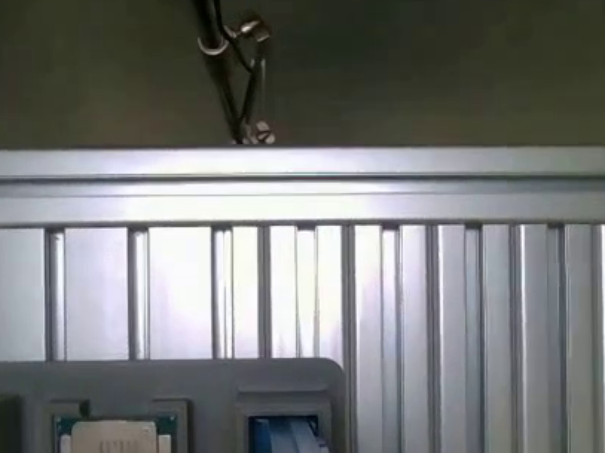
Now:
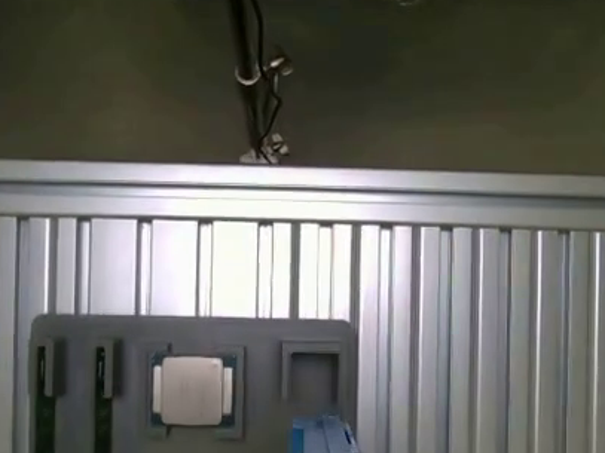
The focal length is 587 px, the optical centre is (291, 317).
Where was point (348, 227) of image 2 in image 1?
[337, 229]
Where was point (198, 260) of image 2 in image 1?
[131, 281]
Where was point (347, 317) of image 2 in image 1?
[338, 352]
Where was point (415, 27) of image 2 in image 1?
[415, 3]
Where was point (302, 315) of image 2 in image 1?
[276, 352]
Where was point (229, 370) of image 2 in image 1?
[166, 438]
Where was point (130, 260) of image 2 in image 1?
[34, 285]
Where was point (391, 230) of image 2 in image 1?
[397, 232]
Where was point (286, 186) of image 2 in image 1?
[247, 175]
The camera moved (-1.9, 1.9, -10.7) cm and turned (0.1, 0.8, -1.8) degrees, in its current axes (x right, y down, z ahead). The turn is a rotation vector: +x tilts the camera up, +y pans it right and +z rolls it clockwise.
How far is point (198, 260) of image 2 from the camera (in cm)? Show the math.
Same point in image 1: (131, 281)
Lens distortion: small
Corrected for the turn = (131, 281) rotated by (-0.1, -0.8, 1.8) degrees = (123, 277)
Shift in x = 123 - 198 = -75 px
Pixels from centre = 123 - 291 = -168 px
Depth = (focal length · move right - pixels from centre · move ahead) / shift = (587 · (-1.9) - (-168) · (-10.7)) / (-75) = (-1115.3 - 1797.6) / (-75) = -2912.9 / (-75) = 38.8 cm
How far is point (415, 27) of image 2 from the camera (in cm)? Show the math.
Same point in image 1: (415, 3)
Lens distortion: small
Corrected for the turn = (415, 3) rotated by (-0.1, -0.8, 1.8) degrees = (416, 9)
Shift in y = 9 - 27 = -18 px
Pixels from centre = 9 - 317 = -308 px
Depth = (focal length · move down - pixels from centre · move ahead) / shift = (587 · 1.9 - (-308) · (-10.7)) / (-18) = (1115.3 - 3295.6) / (-18) = -2180.3 / (-18) = 121.1 cm
